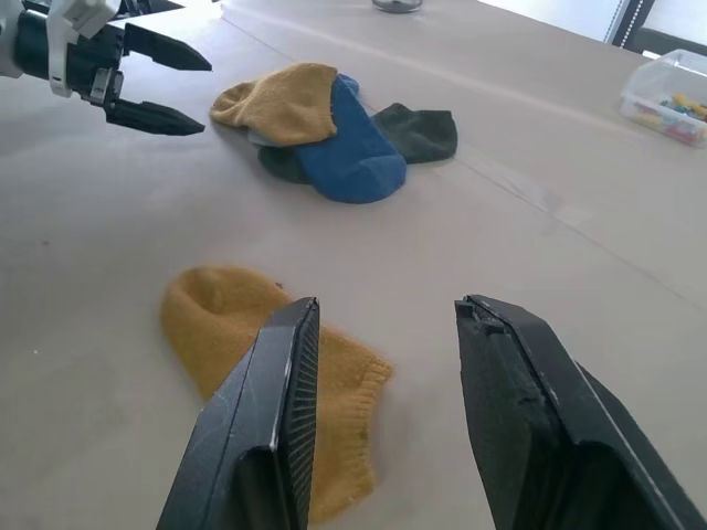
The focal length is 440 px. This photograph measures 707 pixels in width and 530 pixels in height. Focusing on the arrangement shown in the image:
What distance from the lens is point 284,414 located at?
6.2cm

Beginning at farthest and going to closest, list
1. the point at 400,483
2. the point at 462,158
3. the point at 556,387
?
the point at 462,158, the point at 400,483, the point at 556,387

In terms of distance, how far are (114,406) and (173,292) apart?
0.071 metres

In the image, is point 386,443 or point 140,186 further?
point 140,186

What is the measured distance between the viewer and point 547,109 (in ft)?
1.530

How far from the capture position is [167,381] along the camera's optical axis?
0.240 metres

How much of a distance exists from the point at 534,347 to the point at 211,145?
390mm

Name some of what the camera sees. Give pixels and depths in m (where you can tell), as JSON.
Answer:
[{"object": "small clear box", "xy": [673, 93]}, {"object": "lone mustard sock", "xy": [238, 330], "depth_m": 0.247}, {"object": "table", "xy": [530, 222], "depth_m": 0.339}]

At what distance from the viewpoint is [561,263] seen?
30.9 cm

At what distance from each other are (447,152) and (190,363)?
273mm

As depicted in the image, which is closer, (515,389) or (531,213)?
(515,389)

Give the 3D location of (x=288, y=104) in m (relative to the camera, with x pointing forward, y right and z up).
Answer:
(0.370, -0.051, 0.138)

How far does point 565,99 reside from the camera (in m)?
0.484

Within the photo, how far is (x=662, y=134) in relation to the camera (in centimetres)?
44.1

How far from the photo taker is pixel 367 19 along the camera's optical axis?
2.131ft

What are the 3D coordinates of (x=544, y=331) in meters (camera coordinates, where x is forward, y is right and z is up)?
(0.073, 0.033, -0.011)

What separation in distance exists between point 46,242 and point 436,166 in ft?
1.035

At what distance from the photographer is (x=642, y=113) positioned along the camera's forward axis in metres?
0.447
